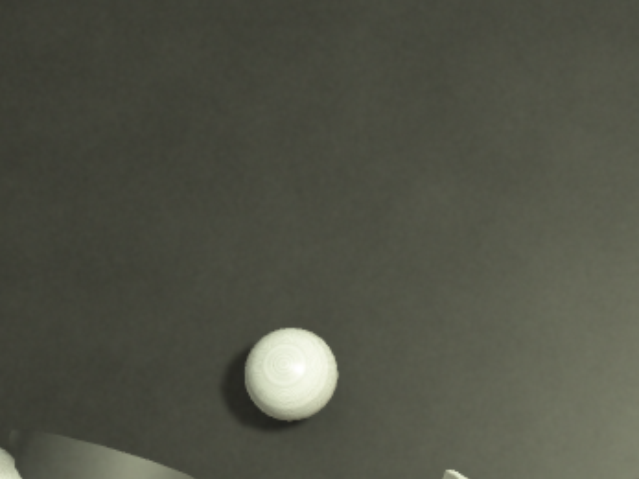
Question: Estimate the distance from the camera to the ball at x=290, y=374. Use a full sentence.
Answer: The ball at x=290, y=374 lies at roughly 111.1 cm from the camera.

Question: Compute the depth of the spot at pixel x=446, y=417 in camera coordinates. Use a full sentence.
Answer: The camera depth at the spot at pixel x=446, y=417 is 114.7 cm.

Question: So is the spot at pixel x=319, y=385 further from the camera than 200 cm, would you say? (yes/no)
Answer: No.

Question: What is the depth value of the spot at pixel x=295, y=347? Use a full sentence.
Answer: Relative to the camera, the spot at pixel x=295, y=347 sits at a depth of 111.7 cm.

